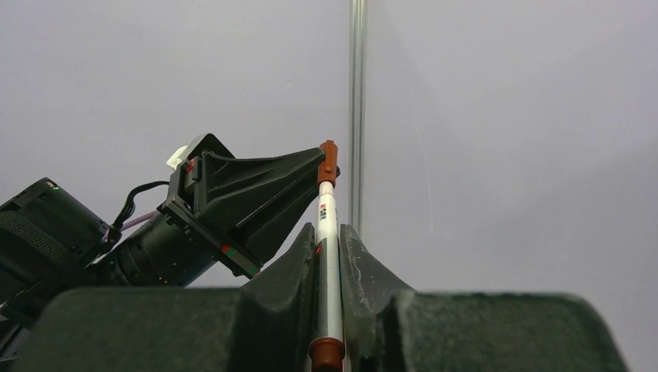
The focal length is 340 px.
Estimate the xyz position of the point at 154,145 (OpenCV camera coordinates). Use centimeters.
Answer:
(-35.5, -8.2, 69.1)

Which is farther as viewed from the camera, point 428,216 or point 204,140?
point 428,216

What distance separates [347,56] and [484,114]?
1.232 feet

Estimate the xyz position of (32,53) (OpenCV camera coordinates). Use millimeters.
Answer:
(-536, -240, 617)

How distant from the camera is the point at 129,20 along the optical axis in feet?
2.095

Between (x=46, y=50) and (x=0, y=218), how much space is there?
23.20 inches

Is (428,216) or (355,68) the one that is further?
(355,68)

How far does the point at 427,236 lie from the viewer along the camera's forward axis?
2.732ft

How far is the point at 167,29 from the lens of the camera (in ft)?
2.191

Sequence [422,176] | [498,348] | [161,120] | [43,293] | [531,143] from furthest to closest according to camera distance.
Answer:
[422,176] > [161,120] > [531,143] > [43,293] > [498,348]

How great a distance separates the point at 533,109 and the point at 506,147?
0.084 m

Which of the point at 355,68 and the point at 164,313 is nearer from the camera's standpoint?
the point at 164,313

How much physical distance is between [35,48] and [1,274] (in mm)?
601

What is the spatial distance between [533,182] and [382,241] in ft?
1.346

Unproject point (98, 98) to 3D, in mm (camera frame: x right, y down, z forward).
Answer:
(-436, -167, 645)

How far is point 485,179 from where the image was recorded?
71.4 cm

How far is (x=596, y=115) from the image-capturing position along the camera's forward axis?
565 mm

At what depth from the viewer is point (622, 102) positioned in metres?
0.541

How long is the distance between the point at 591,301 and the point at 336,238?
27.40 inches

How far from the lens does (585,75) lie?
56.8 centimetres

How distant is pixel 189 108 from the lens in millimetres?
709

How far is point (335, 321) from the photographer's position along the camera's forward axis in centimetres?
9.1

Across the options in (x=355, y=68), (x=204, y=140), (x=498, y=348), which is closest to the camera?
(x=498, y=348)
